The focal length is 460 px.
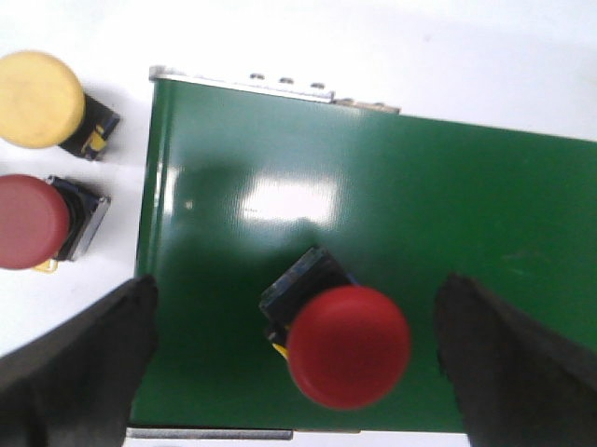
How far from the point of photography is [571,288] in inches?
9.24

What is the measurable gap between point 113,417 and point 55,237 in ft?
0.414

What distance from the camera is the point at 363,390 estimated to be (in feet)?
0.480

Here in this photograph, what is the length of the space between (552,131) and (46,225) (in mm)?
298

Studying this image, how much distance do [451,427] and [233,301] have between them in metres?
0.125

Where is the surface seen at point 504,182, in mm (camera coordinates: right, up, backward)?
(100, 11, -225)

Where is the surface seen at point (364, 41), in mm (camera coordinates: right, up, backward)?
(39, 99, -280)

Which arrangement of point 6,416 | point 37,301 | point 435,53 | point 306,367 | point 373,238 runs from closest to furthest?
point 6,416 → point 306,367 → point 373,238 → point 37,301 → point 435,53

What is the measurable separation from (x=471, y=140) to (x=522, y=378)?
0.551ft

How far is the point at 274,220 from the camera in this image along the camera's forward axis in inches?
8.20

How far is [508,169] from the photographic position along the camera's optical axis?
22.5 cm

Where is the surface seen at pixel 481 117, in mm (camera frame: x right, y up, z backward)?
(117, 56, -296)

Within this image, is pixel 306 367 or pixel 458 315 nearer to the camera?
pixel 458 315

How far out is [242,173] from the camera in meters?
0.205

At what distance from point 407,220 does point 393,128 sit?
0.143 feet

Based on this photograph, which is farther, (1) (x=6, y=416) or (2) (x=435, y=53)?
(2) (x=435, y=53)

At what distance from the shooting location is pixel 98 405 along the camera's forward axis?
78mm

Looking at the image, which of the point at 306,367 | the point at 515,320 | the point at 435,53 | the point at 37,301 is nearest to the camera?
the point at 515,320

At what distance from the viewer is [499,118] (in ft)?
0.977

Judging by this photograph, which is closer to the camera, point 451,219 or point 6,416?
point 6,416

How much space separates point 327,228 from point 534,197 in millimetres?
105

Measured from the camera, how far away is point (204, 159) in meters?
0.201

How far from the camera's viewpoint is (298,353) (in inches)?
5.75
